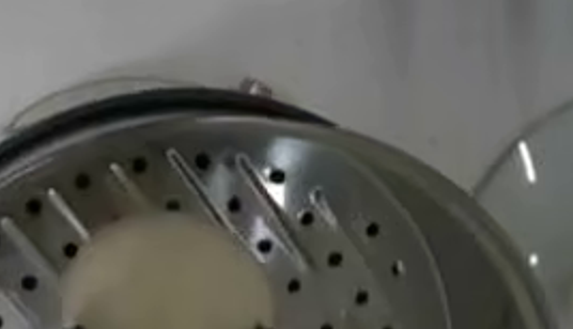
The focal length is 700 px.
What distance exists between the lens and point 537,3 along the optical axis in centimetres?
51.6

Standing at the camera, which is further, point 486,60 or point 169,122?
point 486,60

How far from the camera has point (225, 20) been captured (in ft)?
1.442

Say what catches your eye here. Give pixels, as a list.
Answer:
- baozi (163, 308)

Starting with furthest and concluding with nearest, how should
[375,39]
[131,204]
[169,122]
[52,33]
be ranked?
[375,39]
[52,33]
[131,204]
[169,122]

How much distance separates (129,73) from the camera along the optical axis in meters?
0.424

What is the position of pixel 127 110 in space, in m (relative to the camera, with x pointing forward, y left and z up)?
(0.249, 0.058, 0.020)

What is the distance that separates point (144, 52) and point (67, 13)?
5.2 cm

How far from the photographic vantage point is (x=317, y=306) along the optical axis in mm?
334

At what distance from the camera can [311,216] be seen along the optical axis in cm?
32.3

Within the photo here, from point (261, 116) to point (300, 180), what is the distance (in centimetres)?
8.6

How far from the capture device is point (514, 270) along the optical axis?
0.913ft

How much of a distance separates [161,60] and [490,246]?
236mm

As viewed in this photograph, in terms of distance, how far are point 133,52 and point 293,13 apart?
10.5 centimetres

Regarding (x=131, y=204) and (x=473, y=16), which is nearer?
(x=131, y=204)

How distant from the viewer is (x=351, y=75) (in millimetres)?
477

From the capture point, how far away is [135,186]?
0.951 feet

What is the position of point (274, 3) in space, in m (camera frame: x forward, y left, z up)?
(0.449, 0.009, 0.101)
